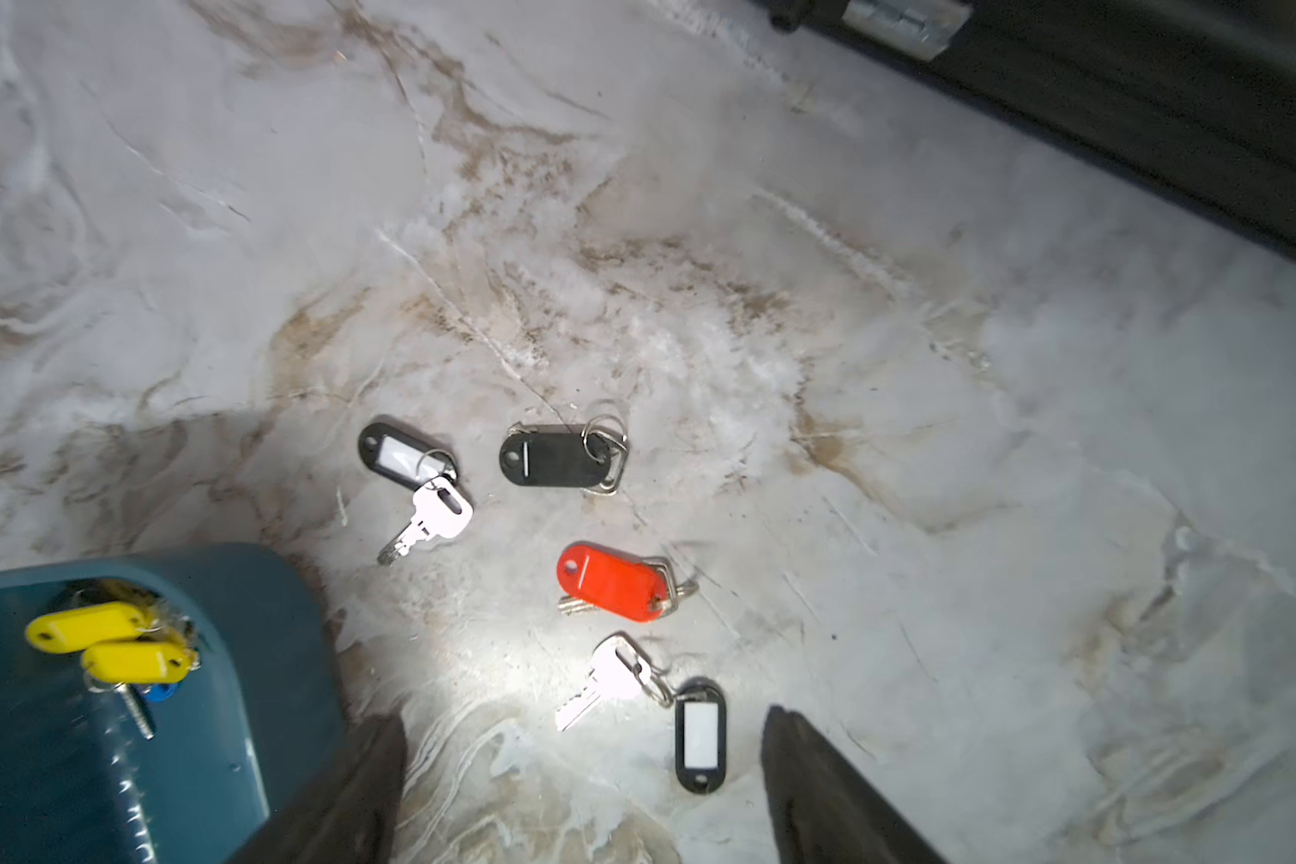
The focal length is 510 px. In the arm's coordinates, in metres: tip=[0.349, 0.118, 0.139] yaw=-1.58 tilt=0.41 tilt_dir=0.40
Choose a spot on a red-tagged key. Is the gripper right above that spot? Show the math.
Red-tagged key: at (604, 579)
Spot straight below the gripper: (638, 547)
Error right in the picture ~ -0.014 m
Error up in the picture ~ -0.013 m
Picture right, in the arm's axes = (cos(yaw), sin(yaw)) = (cos(-1.58), sin(-1.58)) = (-0.009, -1.000)
Picture up, in the arm's axes = (-sin(yaw), cos(yaw)) = (1.000, -0.009)
Move = error right * picture right + error up * picture up = -0.014 * (-0.009, -1.000) + (-0.013) * (1.000, -0.009) = (-0.013, 0.014) m
New position = tip + move = (0.349, 0.118) + (-0.013, 0.014) = (0.336, 0.132) m
Length of the move = sqrt((-0.013)**2 + 0.014**2) = 0.019 m
Lined up (within 0.02 m)? 0.019 < 0.02, so yes
